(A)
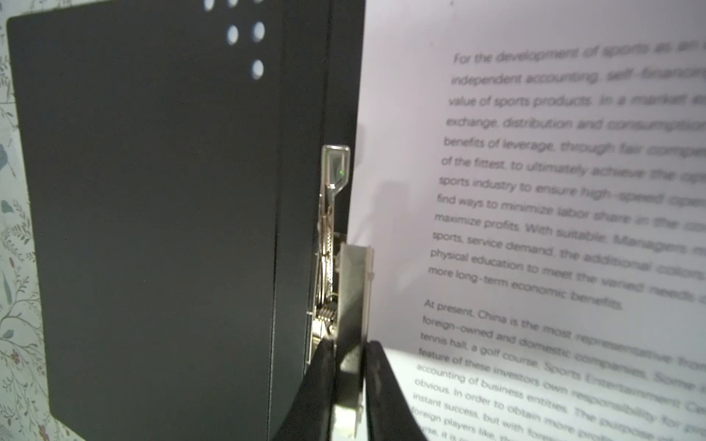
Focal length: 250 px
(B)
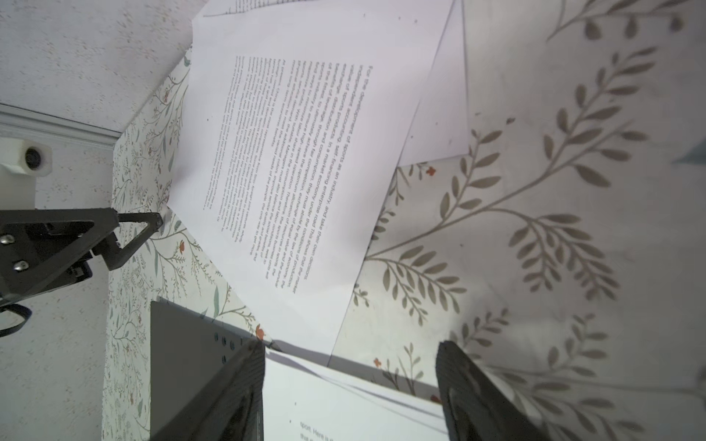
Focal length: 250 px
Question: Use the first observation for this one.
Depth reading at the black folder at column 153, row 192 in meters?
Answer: 0.143 meters

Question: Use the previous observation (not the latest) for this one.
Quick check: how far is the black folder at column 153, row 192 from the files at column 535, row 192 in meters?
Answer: 0.187 meters

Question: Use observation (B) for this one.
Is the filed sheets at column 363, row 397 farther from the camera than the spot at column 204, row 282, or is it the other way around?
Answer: the spot at column 204, row 282

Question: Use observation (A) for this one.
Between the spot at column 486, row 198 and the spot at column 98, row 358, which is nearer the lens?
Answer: the spot at column 486, row 198

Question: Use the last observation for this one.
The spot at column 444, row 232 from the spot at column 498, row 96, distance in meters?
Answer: 0.055 meters

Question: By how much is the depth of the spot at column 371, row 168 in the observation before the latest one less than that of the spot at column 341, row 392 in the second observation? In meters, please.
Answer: 0.033 meters

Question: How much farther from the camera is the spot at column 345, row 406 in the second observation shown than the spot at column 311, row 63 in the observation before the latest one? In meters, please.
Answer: 0.028 meters

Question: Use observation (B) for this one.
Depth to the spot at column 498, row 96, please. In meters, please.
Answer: 0.098 meters

